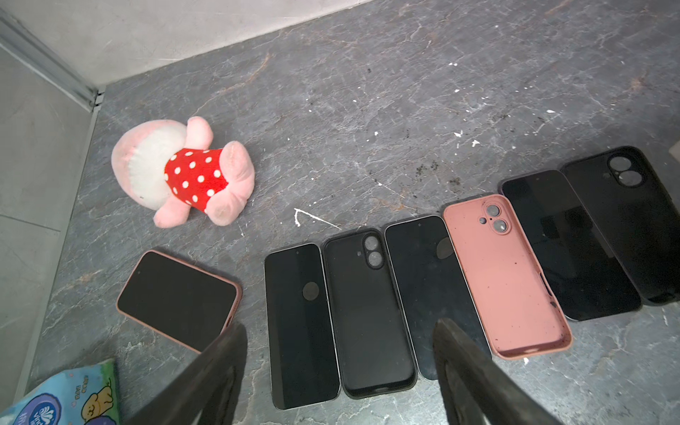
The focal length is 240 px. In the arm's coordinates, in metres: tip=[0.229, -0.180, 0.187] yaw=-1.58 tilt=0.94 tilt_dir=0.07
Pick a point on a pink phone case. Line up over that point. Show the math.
Pink phone case: at (239, 291)
Spot straight below the gripper: (357, 333)
Gap right in the picture ≈ -0.138 m
Gap up in the picture ≈ 0.042 m
Picture right, in the arm's axes = (cos(yaw), sin(yaw)) = (cos(-1.58), sin(-1.58)) = (-0.009, -1.000)
Picture up, in the arm's axes = (-sin(yaw), cos(yaw)) = (1.000, -0.009)
Move = gap right × picture right + gap up × picture up = -0.138 × (-0.009, -1.000) + 0.042 × (1.000, -0.009) = (0.043, 0.138) m
Target = tip + move = (0.229, -0.180) + (0.043, 0.138) = (0.272, -0.042) m
Length of the move = √(0.043² + 0.138²) = 0.145 m
Lined up before moving (within 0.02 m)? 0.145 ≥ 0.02, so no
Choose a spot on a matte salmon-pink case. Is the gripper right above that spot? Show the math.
Matte salmon-pink case: at (525, 325)
Spot straight below the gripper: (357, 333)
Gap right in the picture ≈ 0.165 m
Gap up in the picture ≈ 0.006 m
Picture right, in the arm's axes = (cos(yaw), sin(yaw)) = (cos(-1.58), sin(-1.58)) = (-0.009, -1.000)
Picture up, in the arm's axes = (-sin(yaw), cos(yaw)) = (1.000, -0.009)
Move = gap right × picture right + gap up × picture up = 0.165 × (-0.009, -1.000) + 0.006 × (1.000, -0.009) = (0.005, -0.165) m
Target = tip + move = (0.229, -0.180) + (0.005, -0.165) = (0.234, -0.345) m
Length of the move = √(0.005² + (-0.165)²) = 0.165 m
Lined up (within 0.02 m)? 0.165 ≥ 0.02, so no
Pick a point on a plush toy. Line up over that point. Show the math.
Plush toy: at (175, 174)
Spot straight below the gripper: (357, 333)
Gap right in the picture ≈ -0.210 m
Gap up in the picture ≈ 0.160 m
Picture right, in the arm's axes = (cos(yaw), sin(yaw)) = (cos(-1.58), sin(-1.58)) = (-0.009, -1.000)
Picture up, in the arm's axes = (-sin(yaw), cos(yaw)) = (1.000, -0.009)
Move = gap right × picture right + gap up × picture up = -0.210 × (-0.009, -1.000) + 0.160 × (1.000, -0.009) = (0.162, 0.209) m
Target = tip + move = (0.229, -0.180) + (0.162, 0.209) = (0.391, 0.029) m
Length of the move = √(0.162² + 0.209²) = 0.264 m
Lined up before moving (within 0.02 m)? 0.264 ≥ 0.02, so no
